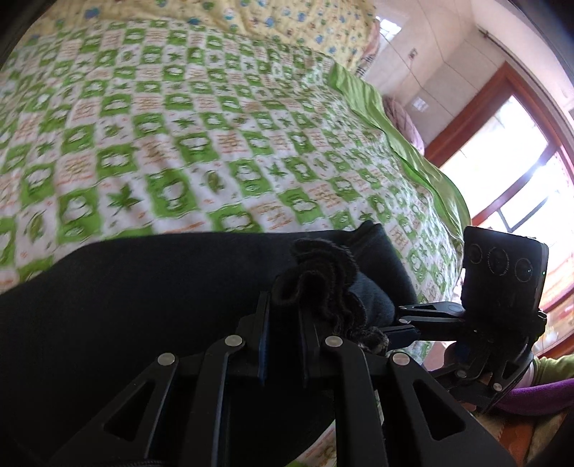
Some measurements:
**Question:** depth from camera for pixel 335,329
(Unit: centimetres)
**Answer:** 9.6 centimetres

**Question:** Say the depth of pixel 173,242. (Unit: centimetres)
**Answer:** 11.5 centimetres

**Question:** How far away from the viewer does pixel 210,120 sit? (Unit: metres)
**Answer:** 0.223 metres

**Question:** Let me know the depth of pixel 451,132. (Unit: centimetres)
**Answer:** 131.5 centimetres

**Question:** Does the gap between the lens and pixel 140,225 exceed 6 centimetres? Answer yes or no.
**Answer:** Yes

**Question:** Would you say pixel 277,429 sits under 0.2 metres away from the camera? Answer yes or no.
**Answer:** Yes

